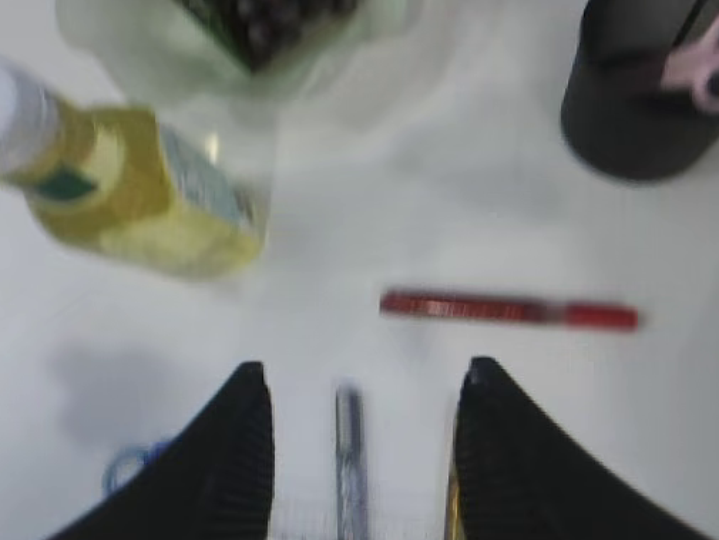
How far is the silver glue pen at [349, 487] from where the picture was taken? (Unit: meters) I'd estimate 0.360 m.
How far off is the pen holder at [667, 70] from whoever took this picture? (Unit: meters) Somewhere near 0.319 m.
How far is the red glue pen at [507, 309] from me, looking through this camera? (Unit: meters) That's 0.365 m.
Could you estimate how far pixel [349, 158] is from the camera? (Unit: meters) Looks like 0.409 m.
